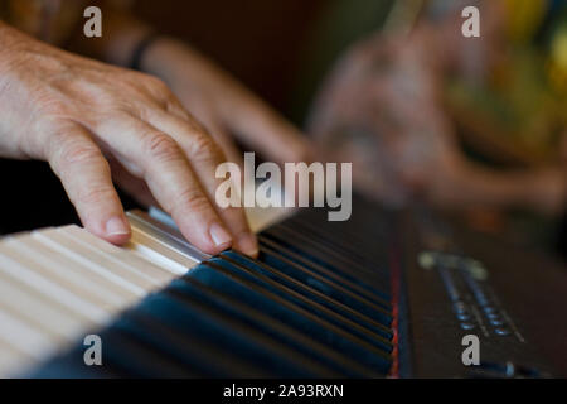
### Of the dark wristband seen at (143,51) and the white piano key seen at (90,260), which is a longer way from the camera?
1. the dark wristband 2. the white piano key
1

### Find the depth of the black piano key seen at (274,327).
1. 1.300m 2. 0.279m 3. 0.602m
2

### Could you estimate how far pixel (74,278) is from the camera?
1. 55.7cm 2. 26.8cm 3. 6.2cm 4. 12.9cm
2

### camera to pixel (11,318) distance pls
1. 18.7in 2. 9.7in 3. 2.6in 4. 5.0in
2

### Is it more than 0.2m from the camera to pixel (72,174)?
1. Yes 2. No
1

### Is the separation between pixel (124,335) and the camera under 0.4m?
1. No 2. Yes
2

